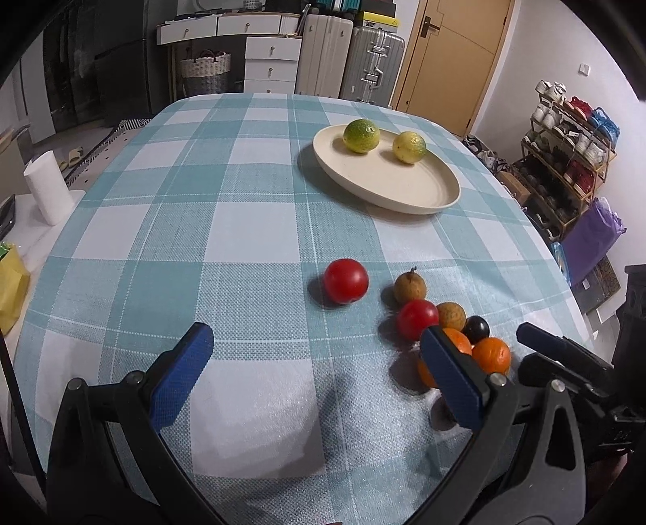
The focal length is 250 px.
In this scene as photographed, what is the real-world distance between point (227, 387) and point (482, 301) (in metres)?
0.253

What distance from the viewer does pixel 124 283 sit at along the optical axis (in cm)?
17.4

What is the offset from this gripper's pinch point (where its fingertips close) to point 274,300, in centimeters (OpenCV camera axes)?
(-3.4, 0.3, 6.3)

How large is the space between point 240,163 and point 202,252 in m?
0.155

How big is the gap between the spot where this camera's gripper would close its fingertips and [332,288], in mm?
56

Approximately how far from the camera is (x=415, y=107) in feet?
6.734

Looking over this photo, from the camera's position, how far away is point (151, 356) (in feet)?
0.472

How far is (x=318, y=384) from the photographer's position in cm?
15.6

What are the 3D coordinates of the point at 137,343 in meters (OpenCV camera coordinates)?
(-0.140, 0.070, 0.146)

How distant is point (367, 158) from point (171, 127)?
36.8 centimetres

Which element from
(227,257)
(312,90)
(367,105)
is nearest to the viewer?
(227,257)

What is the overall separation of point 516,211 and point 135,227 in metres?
0.618

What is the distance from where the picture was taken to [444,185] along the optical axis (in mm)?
336

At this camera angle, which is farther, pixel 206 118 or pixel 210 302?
pixel 206 118

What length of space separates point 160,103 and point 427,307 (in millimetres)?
2208

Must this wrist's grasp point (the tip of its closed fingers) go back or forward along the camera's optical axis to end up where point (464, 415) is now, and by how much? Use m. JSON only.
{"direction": "back", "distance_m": 0.071}

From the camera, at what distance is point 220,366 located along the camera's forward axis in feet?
0.501

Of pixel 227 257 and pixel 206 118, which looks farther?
pixel 206 118

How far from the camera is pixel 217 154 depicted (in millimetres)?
321

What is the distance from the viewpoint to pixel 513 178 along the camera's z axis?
54.12 inches

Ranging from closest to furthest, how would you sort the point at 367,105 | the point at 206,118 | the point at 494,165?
the point at 206,118, the point at 367,105, the point at 494,165

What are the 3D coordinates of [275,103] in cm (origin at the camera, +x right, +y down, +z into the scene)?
(-9.6, -34.2, 49.2)

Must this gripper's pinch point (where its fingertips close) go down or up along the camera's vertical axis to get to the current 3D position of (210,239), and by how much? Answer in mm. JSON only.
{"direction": "up", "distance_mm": 48}

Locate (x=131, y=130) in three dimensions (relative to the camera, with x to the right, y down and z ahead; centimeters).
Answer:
(-148.2, -97.5, 138.1)

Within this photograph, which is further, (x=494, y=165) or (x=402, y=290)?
(x=494, y=165)

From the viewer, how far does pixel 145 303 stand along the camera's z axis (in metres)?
0.168

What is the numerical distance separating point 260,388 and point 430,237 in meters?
0.237
